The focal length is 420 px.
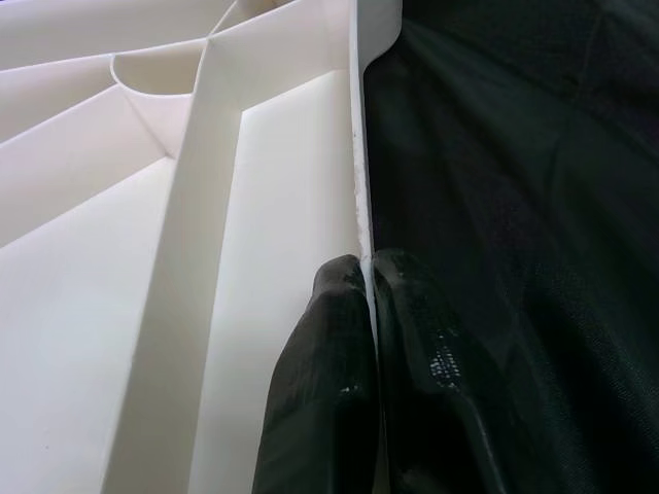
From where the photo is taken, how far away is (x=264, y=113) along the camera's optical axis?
0.225 meters

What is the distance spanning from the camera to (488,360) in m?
0.063

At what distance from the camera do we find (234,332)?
0.495 ft

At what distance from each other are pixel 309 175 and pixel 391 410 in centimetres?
13.9

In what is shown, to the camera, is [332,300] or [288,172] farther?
[288,172]

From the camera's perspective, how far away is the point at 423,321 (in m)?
0.066

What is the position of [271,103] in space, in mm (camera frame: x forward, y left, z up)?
(229, 34, 78)

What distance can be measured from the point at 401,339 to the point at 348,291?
1.4cm

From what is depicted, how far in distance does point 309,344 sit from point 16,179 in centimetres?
21.6

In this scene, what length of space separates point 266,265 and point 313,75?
0.384 ft

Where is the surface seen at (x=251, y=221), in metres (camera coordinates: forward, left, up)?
(0.183, 0.036, 0.011)

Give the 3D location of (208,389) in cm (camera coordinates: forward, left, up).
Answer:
(13.8, 4.2, -4.8)

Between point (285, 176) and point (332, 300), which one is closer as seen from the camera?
point (332, 300)

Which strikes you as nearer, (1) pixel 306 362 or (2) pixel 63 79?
(1) pixel 306 362

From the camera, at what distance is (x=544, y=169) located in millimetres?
220

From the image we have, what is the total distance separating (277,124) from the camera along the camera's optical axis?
218 millimetres

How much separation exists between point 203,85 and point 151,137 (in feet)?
0.154

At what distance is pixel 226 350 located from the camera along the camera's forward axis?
0.147 metres

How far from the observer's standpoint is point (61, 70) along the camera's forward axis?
0.207 meters

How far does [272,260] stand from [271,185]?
43 mm

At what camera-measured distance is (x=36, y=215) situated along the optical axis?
0.223 m
